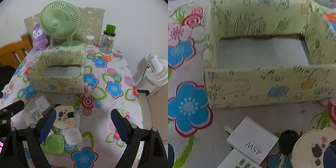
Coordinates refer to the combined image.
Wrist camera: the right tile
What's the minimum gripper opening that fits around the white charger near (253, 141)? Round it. 6 cm
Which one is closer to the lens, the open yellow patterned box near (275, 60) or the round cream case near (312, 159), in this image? the round cream case
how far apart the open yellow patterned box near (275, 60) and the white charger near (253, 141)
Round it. 16 cm
